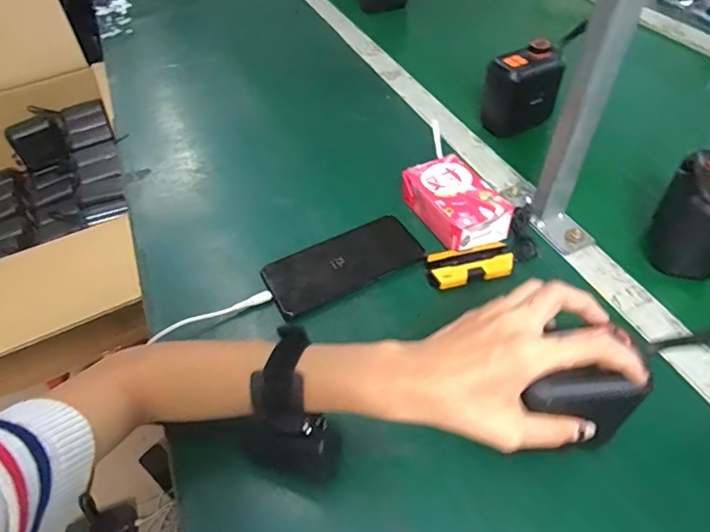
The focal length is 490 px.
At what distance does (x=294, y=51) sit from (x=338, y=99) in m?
0.170

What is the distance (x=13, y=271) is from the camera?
0.621m

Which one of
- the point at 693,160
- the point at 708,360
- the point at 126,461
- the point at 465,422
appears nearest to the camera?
the point at 465,422

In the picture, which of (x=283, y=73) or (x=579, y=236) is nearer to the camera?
(x=579, y=236)

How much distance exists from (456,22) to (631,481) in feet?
3.170

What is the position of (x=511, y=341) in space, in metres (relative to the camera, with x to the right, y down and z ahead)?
(0.089, 0.043, 0.286)

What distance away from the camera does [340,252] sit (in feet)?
1.653

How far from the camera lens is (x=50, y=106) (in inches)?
39.58

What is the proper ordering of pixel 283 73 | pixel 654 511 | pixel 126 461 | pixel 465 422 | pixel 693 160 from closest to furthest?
pixel 465 422 → pixel 654 511 → pixel 693 160 → pixel 283 73 → pixel 126 461

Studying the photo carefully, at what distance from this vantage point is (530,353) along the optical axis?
281 millimetres

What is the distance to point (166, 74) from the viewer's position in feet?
2.658

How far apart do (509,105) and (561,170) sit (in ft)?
0.589

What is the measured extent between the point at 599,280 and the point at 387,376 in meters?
0.273

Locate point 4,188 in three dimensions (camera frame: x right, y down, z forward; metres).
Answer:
(-0.722, -0.159, 0.999)

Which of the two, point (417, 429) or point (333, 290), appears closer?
point (417, 429)

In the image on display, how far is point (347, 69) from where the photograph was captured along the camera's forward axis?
30.58 inches

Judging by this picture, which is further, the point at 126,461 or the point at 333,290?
the point at 126,461

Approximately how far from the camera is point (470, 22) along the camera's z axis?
106.7cm

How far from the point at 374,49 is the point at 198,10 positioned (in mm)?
440

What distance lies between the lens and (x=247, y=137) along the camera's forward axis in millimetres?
688

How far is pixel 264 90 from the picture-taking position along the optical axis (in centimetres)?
75.4

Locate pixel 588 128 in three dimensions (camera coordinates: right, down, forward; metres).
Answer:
(0.202, -0.119, 0.433)

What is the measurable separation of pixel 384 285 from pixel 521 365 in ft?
0.695
